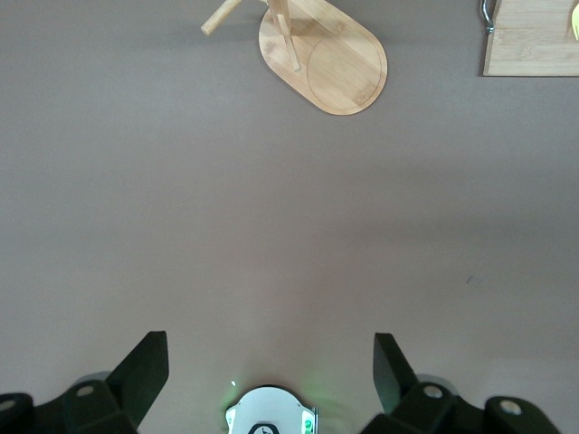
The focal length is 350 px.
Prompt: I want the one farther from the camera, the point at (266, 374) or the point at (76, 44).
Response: the point at (266, 374)

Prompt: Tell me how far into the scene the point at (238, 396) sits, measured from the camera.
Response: roughly 74.3 centimetres

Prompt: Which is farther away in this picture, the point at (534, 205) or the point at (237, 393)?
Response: the point at (237, 393)

